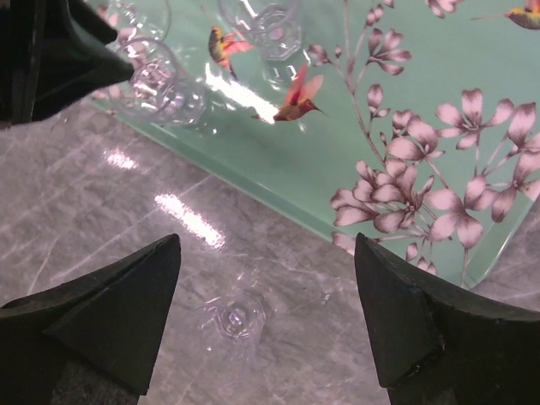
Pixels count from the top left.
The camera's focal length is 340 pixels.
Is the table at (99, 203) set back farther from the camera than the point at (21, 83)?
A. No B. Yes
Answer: B
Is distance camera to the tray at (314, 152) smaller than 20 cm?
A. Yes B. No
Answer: B
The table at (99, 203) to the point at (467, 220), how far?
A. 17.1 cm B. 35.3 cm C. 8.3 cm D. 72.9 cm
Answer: B
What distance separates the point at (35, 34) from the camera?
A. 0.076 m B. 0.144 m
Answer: B
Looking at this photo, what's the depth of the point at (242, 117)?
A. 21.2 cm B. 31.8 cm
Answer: B
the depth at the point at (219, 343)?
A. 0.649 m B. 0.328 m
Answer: B
